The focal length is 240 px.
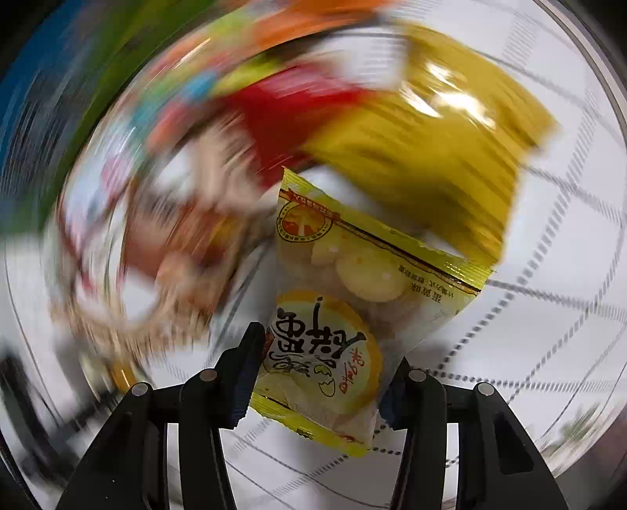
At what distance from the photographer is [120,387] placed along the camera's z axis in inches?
6.67

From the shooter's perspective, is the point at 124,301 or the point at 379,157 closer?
the point at 379,157

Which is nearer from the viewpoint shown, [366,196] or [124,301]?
[366,196]

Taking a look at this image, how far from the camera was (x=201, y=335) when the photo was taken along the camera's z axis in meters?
0.14

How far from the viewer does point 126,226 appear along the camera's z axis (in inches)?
4.96

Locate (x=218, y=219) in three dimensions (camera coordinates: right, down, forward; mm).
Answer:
(-47, -24, 114)

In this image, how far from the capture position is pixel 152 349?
0.15 m

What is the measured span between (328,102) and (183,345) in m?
0.17

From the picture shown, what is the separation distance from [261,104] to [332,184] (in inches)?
2.21

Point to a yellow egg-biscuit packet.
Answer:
[353, 298]

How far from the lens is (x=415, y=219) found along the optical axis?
0.304ft

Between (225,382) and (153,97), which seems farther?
(153,97)

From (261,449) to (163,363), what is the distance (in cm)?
10.0

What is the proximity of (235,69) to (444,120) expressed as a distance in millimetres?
109

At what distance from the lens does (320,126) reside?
95 mm

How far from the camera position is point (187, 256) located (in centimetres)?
12.2

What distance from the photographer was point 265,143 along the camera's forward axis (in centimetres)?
10.2

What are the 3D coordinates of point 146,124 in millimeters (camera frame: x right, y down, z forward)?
(-104, -90, 106)
